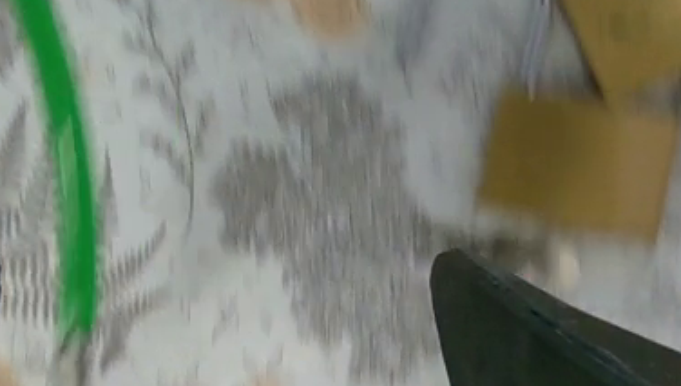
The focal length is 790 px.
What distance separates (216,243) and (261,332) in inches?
1.68

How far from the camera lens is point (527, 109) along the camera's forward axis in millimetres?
315

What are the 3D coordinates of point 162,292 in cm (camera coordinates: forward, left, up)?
(34.0, 7.9, -4.4)

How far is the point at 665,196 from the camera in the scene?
31.3 centimetres

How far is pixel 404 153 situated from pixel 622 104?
3.29 inches

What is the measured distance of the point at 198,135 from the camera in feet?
1.116

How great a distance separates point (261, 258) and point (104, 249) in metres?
0.072

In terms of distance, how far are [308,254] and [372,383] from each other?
2.32 inches

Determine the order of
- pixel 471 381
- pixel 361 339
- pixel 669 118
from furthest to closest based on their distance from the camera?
pixel 361 339, pixel 669 118, pixel 471 381

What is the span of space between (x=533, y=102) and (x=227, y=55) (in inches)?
5.04

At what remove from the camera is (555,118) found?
1.027 ft

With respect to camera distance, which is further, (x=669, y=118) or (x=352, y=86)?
(x=352, y=86)

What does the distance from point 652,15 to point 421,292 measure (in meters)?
0.138

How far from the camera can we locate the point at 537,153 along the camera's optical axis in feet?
1.030

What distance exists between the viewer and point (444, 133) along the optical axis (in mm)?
333

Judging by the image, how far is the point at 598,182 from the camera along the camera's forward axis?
1.023ft

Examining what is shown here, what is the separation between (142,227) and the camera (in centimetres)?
34.1

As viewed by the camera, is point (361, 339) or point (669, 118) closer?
point (669, 118)

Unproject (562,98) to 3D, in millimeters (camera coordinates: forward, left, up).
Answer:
(313, -83, 36)

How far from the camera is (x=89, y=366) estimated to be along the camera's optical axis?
1.123 ft

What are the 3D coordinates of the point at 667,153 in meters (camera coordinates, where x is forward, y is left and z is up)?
(0.312, -0.119, 0.015)

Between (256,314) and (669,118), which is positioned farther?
(256,314)

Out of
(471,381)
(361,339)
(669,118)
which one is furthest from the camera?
(361,339)
